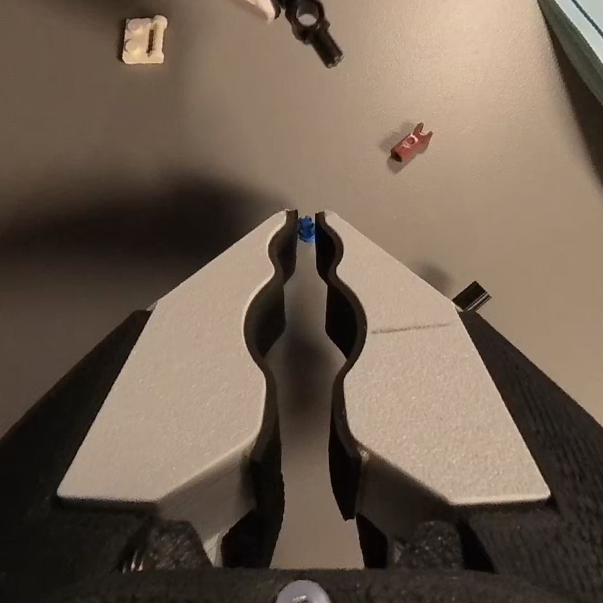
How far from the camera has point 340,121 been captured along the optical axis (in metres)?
0.167

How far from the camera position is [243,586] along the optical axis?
0.180 feet

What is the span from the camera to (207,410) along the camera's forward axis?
7.8 centimetres

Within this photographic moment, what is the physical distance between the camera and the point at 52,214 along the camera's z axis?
0.555ft

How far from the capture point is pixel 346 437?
0.074 m

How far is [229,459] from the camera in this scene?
7.1 centimetres
